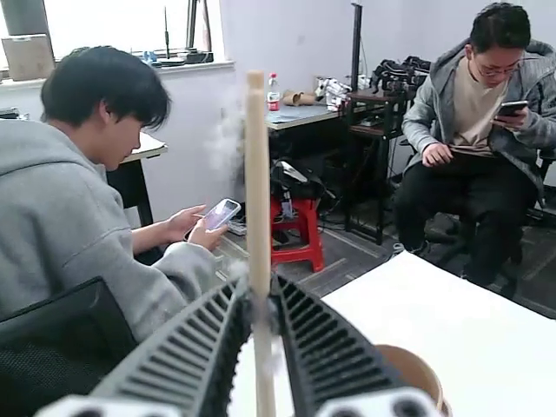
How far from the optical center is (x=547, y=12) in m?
2.007

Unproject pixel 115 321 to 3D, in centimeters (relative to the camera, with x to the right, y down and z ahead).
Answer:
(-20.3, 14.0, 49.0)

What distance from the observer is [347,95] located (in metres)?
2.145

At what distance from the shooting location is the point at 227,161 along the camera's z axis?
242.5cm

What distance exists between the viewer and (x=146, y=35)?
2.076m

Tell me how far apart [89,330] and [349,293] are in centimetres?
39.8

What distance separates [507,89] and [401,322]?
3.911ft

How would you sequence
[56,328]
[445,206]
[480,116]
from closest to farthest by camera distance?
[56,328] → [480,116] → [445,206]

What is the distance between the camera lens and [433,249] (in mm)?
2061

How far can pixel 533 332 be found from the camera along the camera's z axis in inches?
21.96

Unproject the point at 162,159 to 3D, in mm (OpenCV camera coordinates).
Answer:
(-646, -277, 2182)

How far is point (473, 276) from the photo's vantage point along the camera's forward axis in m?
1.630

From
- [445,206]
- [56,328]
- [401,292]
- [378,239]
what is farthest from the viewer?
[378,239]

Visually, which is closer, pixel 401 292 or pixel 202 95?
pixel 401 292

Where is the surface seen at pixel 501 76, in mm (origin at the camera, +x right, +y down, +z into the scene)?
(750, -446, 1325)

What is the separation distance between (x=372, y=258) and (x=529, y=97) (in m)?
1.063

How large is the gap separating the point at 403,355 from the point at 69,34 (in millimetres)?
2149

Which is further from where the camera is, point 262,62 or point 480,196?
point 262,62

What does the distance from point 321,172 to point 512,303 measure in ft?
6.522

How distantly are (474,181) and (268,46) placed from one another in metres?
1.405

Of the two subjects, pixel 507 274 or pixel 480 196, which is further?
pixel 507 274

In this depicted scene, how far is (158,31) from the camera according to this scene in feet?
6.897

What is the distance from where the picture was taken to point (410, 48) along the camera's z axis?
253.1 centimetres
